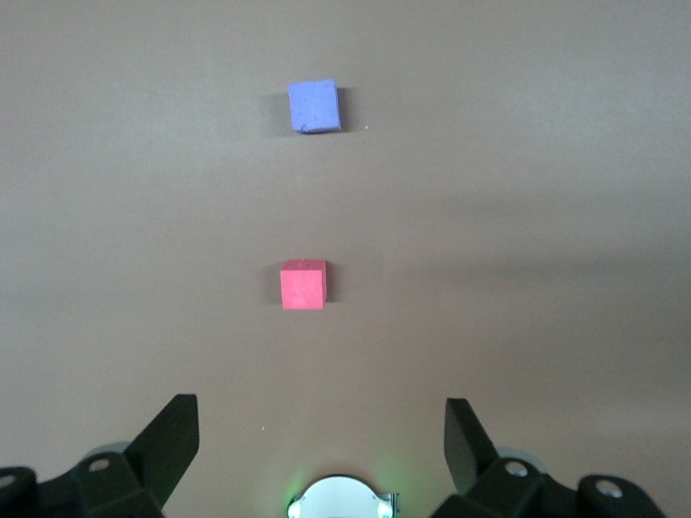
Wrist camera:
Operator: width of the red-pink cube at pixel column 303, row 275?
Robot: About 0.064 m
